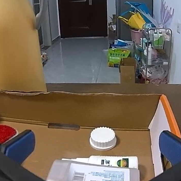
> Compared to 100 mm, is the ribbed white cap at [103, 138] wider? Reply YES or NO.
NO.
> What is the distance between the camera and the cardboard box at [71, 107]? Report lengths in millimeters. Just the number.
310
